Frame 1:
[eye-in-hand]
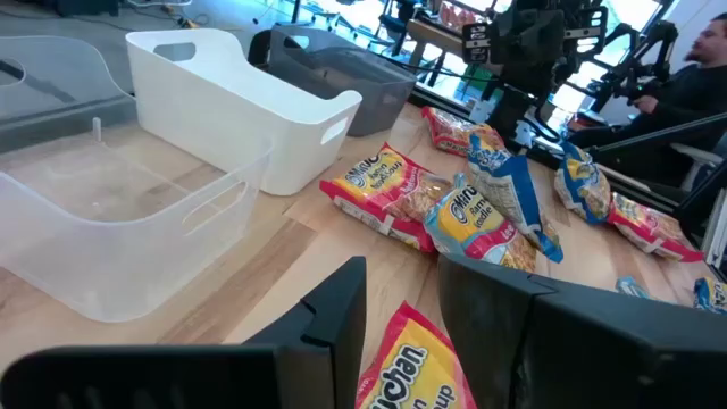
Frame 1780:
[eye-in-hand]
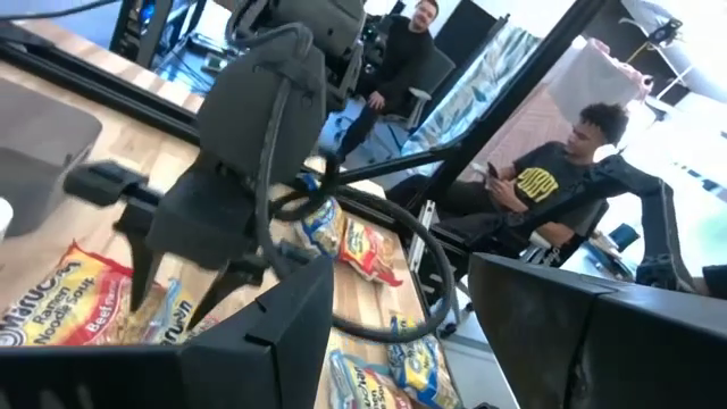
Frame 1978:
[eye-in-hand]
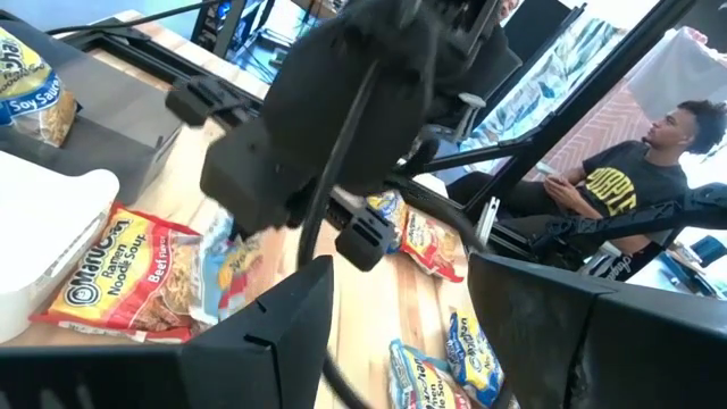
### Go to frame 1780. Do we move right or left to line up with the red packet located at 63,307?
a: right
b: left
b

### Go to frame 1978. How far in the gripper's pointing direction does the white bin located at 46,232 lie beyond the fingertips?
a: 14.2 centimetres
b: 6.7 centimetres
a

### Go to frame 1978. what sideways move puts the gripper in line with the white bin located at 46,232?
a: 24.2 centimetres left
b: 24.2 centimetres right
a

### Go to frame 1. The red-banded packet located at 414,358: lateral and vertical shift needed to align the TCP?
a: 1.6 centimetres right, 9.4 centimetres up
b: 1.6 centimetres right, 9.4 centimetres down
b

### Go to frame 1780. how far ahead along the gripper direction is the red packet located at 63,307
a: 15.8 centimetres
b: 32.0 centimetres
a

